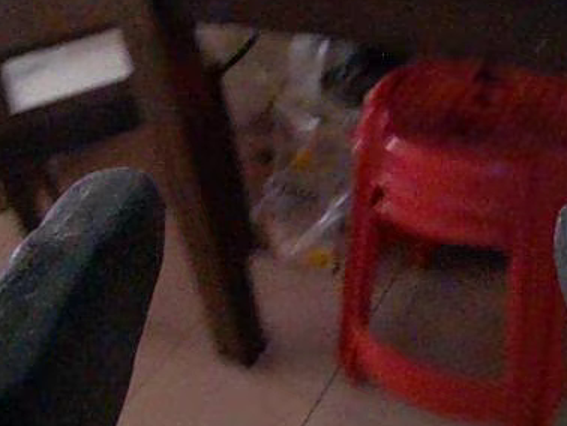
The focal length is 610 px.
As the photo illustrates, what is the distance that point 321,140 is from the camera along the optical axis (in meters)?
0.964

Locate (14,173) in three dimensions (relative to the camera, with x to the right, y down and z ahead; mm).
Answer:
(-414, -63, 956)

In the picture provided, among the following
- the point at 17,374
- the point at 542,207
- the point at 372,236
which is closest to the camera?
the point at 17,374

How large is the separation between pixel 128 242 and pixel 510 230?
0.617m

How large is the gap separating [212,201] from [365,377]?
39.5 centimetres

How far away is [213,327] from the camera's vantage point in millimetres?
1003

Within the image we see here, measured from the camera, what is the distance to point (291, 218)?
1147 mm

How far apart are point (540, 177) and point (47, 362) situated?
0.622 metres

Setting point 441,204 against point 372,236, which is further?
point 372,236

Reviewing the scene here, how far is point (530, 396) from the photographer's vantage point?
77.3cm

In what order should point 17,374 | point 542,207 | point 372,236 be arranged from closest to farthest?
point 17,374 → point 542,207 → point 372,236

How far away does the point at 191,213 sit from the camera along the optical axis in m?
0.832

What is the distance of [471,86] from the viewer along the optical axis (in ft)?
2.454

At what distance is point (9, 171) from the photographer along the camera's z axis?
37.45 inches

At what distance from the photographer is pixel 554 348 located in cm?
72.8

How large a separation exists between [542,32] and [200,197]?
49.1 cm

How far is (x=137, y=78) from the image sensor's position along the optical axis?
71.6cm

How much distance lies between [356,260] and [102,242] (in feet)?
2.510

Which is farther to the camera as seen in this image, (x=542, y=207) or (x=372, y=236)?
(x=372, y=236)

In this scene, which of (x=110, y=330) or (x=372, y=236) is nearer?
(x=110, y=330)

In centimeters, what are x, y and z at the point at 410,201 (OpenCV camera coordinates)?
(14.6, -1.4, 68.6)

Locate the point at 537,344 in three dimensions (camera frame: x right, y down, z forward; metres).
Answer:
(0.308, 0.159, 0.720)

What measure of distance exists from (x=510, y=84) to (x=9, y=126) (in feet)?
2.364
